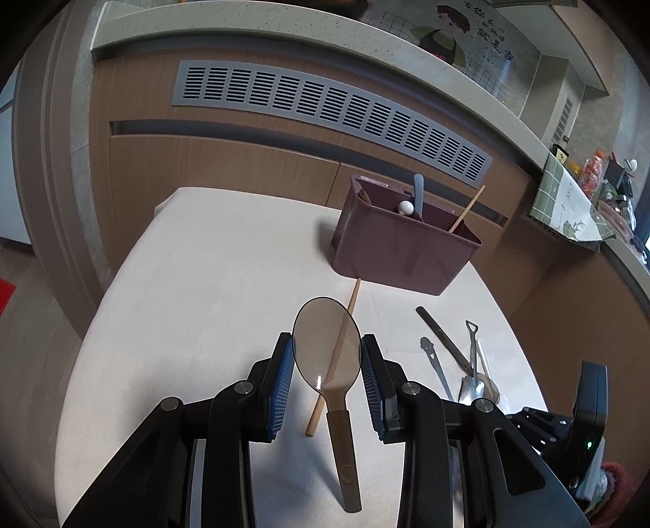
farther item, the tabletop located at 195,309 vs the point at 169,226 ... point at 169,226
depth order the point at 179,133 vs the point at 159,269 - farther ... point at 179,133
distance between the tabletop located at 195,309 and the point at 223,139 (millimetres) ... 290
depth at the point at 223,139 (millimetres) ... 344
3D dist the point at 281,486 to the point at 169,226 (millimetres) ... 323
the point at 281,486 distance to camera (millimetres) ... 129
the point at 334,358 z distance from camera (millimetres) ... 114
